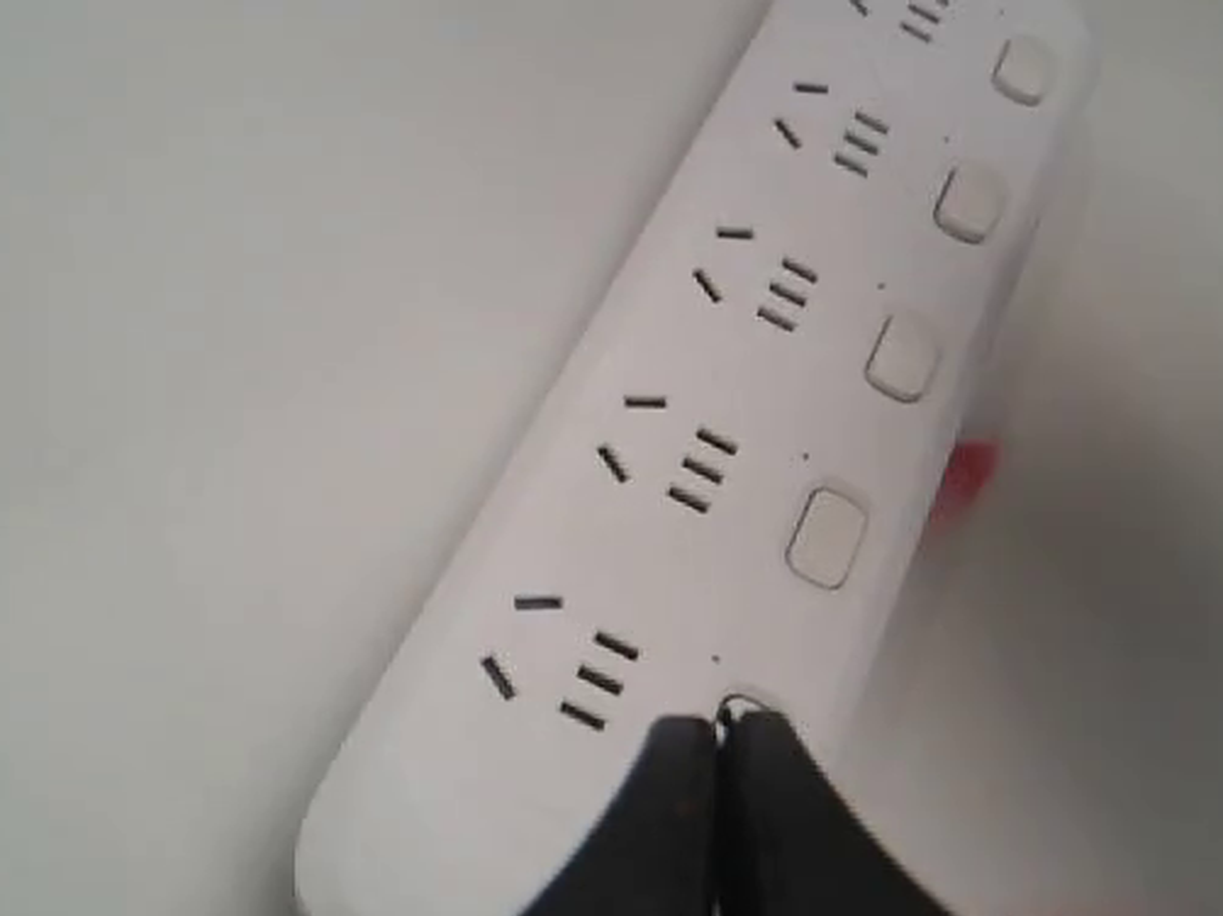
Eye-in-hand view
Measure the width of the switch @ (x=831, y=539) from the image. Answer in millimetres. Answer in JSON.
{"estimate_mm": 12}

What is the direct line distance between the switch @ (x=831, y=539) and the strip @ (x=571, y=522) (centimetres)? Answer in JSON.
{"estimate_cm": 5.0}

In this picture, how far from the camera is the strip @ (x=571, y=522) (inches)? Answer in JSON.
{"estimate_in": 8.5}

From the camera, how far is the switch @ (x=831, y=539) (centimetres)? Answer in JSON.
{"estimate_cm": 22.7}

